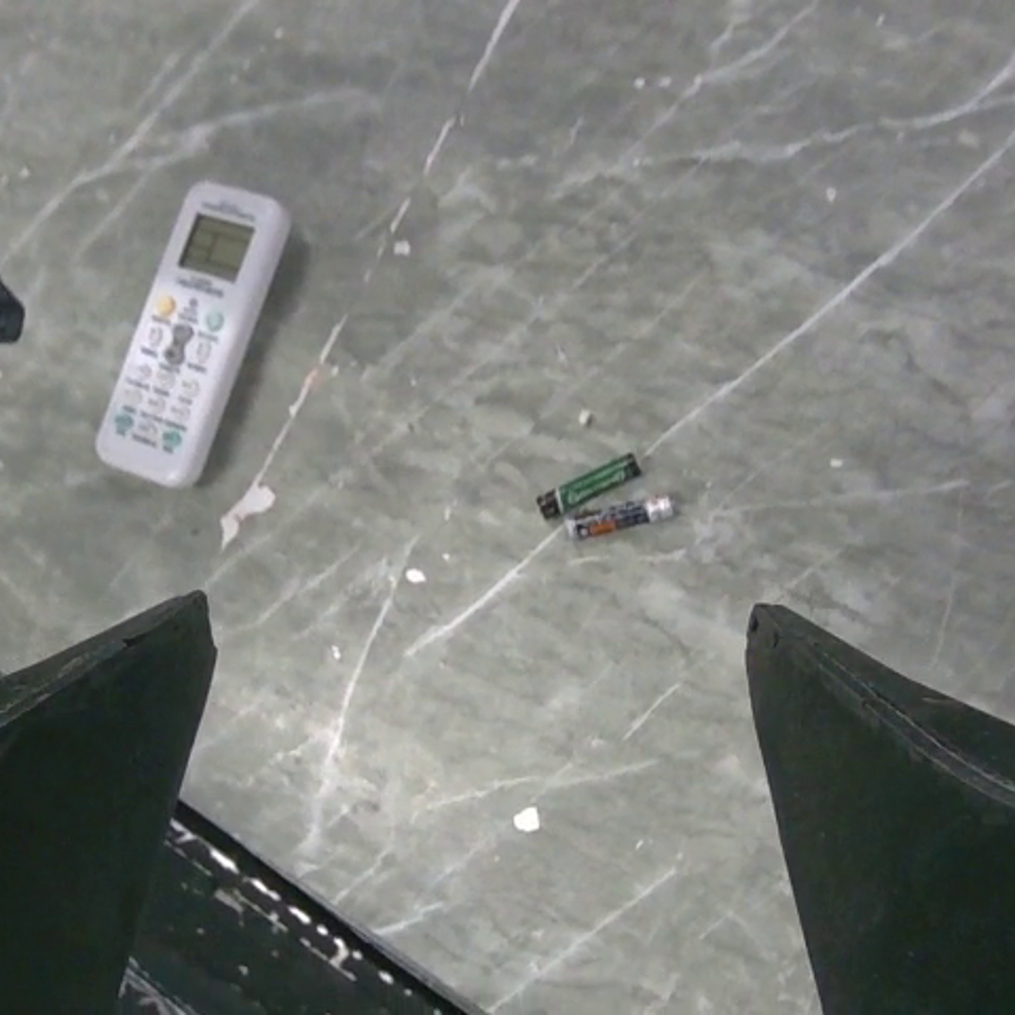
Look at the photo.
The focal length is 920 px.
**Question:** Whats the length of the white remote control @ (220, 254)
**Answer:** 13.0 centimeters.

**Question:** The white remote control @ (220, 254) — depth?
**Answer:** 39.5 centimeters.

